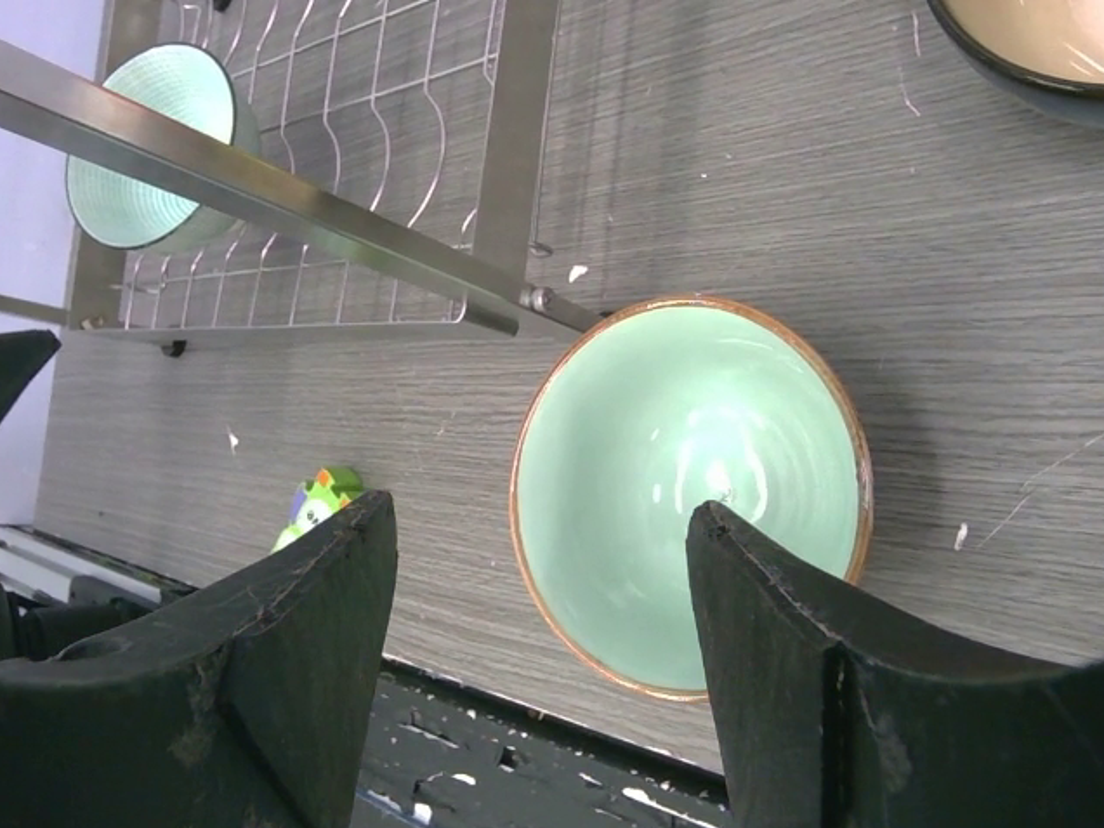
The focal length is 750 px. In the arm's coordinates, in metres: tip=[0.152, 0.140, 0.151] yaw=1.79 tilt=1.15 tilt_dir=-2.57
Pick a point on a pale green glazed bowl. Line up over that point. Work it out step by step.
Pale green glazed bowl: pixel (690, 412)
Spot straight below the gripper: (797, 526)
Gap right in the picture ~ -0.026 m
Gap up in the picture ~ 0.040 m
Picture right, in the arm's axes = (cos(yaw), sin(yaw)) = (cos(1.79), sin(1.79)) = (-0.217, 0.976)
Picture up, in the arm's axes = (-sin(yaw), cos(yaw)) = (-0.976, -0.217)
Move = gap right * picture right + gap up * picture up = -0.026 * (-0.217, 0.976) + 0.040 * (-0.976, -0.217) = (-0.033, -0.034) m
New position = tip + move = (0.152, 0.140) + (-0.033, -0.034) = (0.119, 0.106) m
Distance to move = sqrt((-0.033)**2 + (-0.034)**2) = 0.047 m
Lined up already (within 0.02 m)? 0.047 >= 0.02, so no
